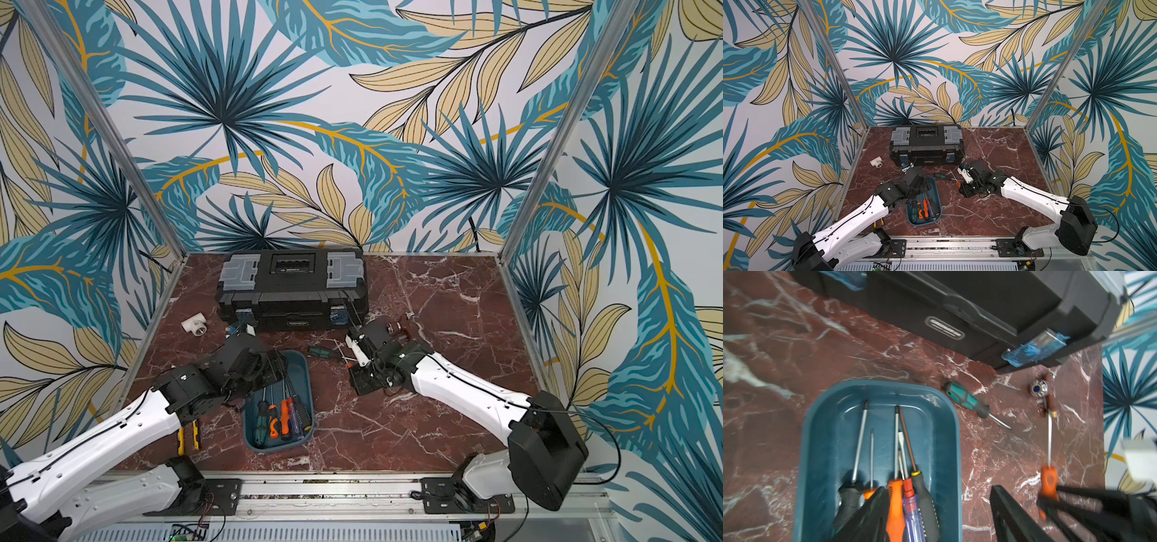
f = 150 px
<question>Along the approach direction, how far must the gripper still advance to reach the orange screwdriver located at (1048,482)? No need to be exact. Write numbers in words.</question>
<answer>Seven centimetres.</answer>
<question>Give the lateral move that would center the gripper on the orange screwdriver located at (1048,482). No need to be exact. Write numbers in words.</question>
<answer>Right fourteen centimetres.</answer>
